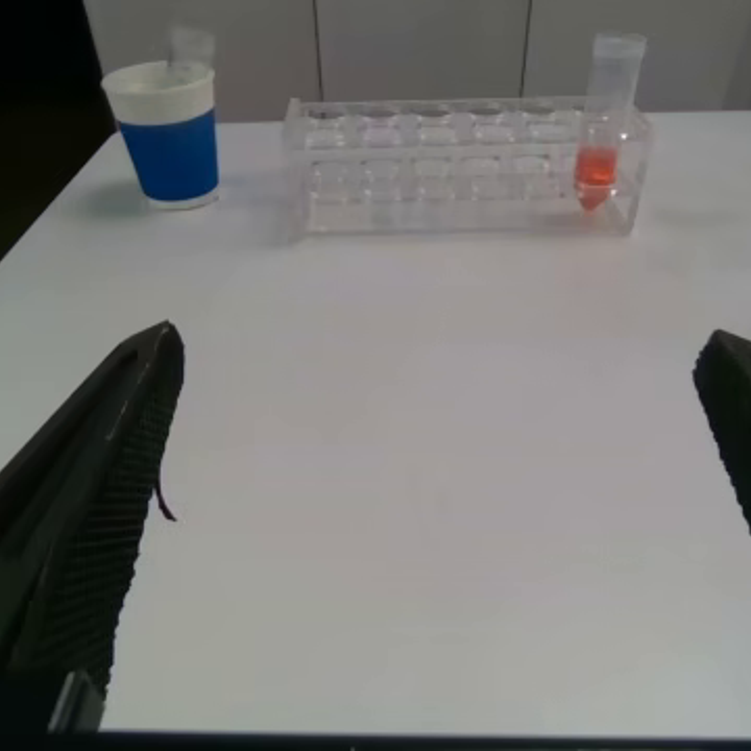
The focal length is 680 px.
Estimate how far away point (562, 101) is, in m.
0.48
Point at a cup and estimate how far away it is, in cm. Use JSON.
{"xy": [159, 92], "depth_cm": 45.1}
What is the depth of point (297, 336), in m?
0.39
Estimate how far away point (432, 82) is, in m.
1.32
